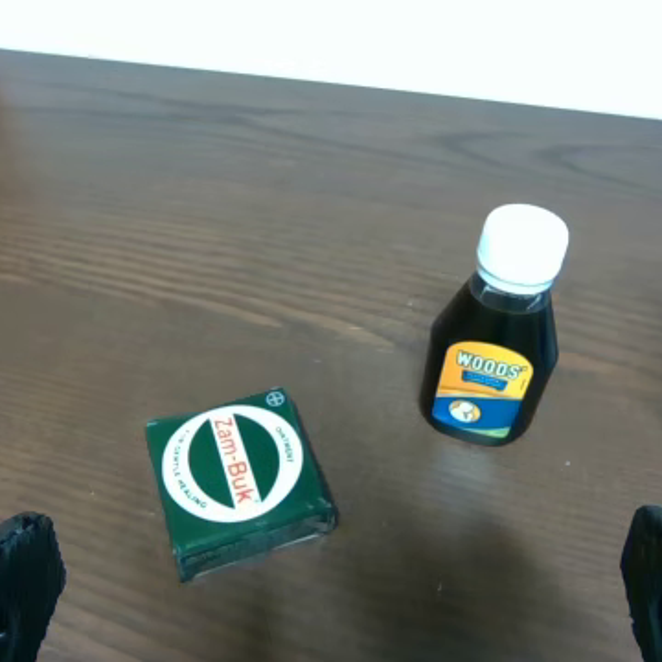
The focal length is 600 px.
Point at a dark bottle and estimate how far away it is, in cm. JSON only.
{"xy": [493, 331], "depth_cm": 23.6}
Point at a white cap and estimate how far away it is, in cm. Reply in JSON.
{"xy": [526, 232], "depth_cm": 21.5}
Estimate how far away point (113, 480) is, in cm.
26.4
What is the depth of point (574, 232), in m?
0.411
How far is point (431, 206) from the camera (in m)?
0.429
